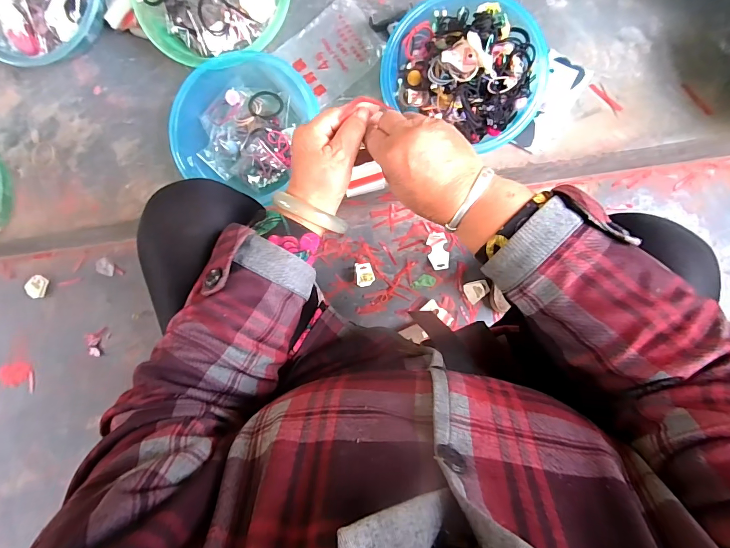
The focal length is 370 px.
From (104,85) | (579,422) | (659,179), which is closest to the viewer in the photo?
(579,422)

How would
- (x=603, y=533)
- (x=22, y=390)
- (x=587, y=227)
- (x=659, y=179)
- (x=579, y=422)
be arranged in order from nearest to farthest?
(x=603, y=533), (x=579, y=422), (x=587, y=227), (x=659, y=179), (x=22, y=390)

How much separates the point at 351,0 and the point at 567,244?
55.8 cm

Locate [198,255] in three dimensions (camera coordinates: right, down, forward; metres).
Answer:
(-0.164, -0.018, 0.366)

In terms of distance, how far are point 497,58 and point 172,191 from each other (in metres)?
0.447

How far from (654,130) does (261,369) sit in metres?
0.672

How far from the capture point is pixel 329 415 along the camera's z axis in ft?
0.792

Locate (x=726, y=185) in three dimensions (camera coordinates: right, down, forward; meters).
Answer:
(0.726, -0.177, 0.750)

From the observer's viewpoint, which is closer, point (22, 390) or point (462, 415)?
point (462, 415)

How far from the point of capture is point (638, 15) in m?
0.574

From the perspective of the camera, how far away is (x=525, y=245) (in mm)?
278

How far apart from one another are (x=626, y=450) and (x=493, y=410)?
97 millimetres

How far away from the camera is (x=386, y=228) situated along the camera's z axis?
795mm

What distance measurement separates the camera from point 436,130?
29.6cm

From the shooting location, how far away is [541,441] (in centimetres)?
22.5

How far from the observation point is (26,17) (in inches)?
21.90

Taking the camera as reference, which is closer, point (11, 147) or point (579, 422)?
point (579, 422)

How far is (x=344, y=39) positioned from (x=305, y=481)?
25.11 inches

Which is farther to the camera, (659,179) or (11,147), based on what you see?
(659,179)

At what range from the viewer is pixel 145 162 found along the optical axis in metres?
0.641

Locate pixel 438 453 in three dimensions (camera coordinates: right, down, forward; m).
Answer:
(0.040, 0.097, 0.203)

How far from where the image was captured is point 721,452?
0.204 metres
